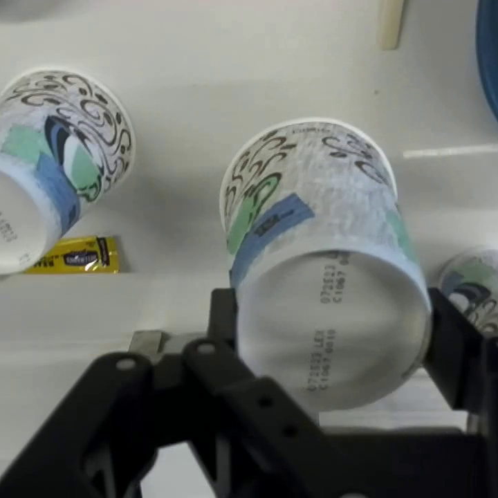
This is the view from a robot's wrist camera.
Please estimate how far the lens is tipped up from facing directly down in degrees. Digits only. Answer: 33
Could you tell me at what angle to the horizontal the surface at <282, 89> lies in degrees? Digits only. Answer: 0
